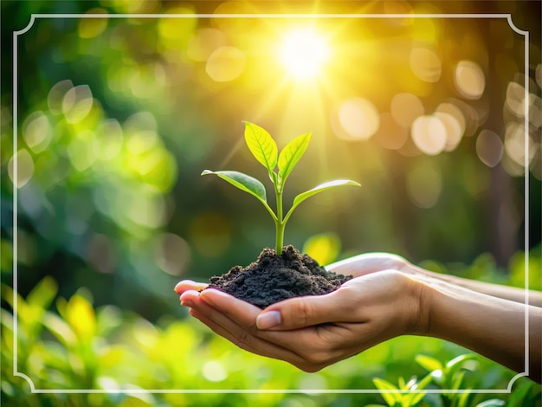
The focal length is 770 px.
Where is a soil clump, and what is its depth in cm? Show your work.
Position in the image: (277, 278)
Edge pixels: (209, 283), (351, 276)
Size in the image = sqrt((351 - 209)^2 + (283 - 276)^2) = 142 px
Actual size: about 10.0 cm
Depth = focal length * actual size / size in the image = 770 * 10.0 / 142 = 54.2 cm
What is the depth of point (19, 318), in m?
0.719
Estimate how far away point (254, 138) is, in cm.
55.1
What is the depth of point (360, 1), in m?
0.763
